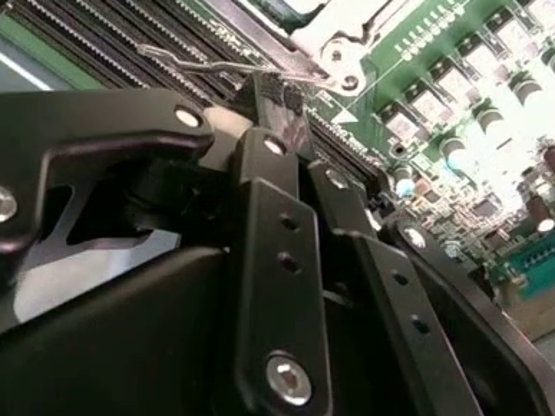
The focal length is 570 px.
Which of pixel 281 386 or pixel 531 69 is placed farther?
pixel 531 69

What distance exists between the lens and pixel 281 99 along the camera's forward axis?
0.158 m

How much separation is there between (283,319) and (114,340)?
0.075ft

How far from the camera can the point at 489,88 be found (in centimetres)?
19.3

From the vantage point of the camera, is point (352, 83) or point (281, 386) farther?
point (352, 83)

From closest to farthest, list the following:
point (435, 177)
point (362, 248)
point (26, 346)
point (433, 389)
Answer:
point (26, 346)
point (433, 389)
point (362, 248)
point (435, 177)

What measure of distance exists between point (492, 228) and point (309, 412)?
18.2 cm

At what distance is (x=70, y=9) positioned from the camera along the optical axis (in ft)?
0.562

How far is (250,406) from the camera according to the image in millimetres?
64

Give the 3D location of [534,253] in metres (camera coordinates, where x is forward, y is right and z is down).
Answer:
(0.233, 0.101, 0.018)

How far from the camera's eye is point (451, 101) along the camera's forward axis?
19.3cm

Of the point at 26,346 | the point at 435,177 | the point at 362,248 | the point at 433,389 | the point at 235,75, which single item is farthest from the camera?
the point at 435,177

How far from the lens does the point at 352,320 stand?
9.9cm

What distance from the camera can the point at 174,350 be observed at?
0.073m

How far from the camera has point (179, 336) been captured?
0.248ft

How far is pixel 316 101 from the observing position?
0.196 m

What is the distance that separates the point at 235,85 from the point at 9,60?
74mm

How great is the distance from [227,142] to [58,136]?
0.048m

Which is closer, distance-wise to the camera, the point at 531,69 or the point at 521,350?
the point at 521,350

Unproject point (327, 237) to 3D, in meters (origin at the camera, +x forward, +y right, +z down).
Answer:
(0.115, 0.010, 0.006)

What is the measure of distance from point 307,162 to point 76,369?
0.277 feet

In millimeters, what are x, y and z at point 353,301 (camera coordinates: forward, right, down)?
(103, 13, 17)
